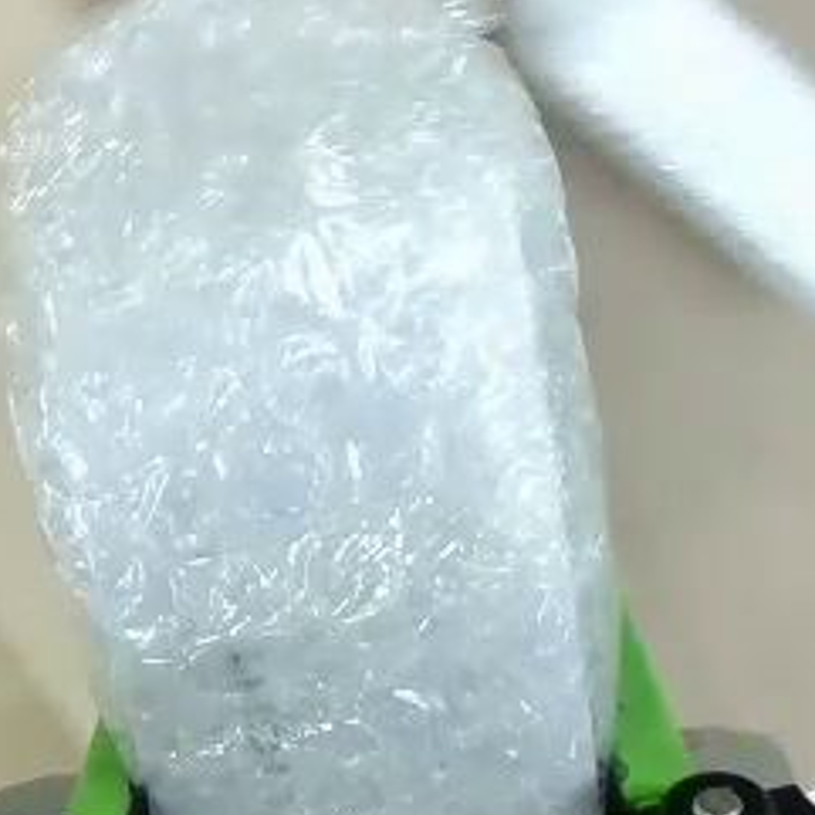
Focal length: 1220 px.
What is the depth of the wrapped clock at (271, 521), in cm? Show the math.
Physical size ~ 5.3 cm
Endpoints: (54, 551), (600, 476)
Size in the image = sqrt((600 - 54)**2 + (551 - 476)**2) = 551 px
Distance from the camera = focal length * physical size / size in the image = 1220 * 5.3 / 551 = 11.7 cm
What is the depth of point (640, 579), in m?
0.463
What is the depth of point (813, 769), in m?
0.481
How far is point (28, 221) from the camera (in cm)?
10.6
